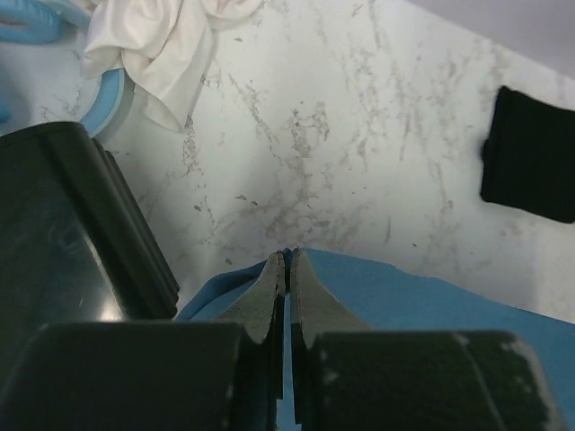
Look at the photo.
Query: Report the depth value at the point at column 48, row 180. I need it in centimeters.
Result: The camera is 27.4 centimeters from the point at column 48, row 180.
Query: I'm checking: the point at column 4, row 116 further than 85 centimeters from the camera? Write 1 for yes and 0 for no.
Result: 0
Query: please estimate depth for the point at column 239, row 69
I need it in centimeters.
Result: I'd estimate 50.4 centimeters.
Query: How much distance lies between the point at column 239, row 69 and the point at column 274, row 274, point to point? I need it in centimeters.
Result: My estimate is 45.8 centimeters.
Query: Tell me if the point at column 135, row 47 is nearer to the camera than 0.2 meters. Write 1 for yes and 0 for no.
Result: 0
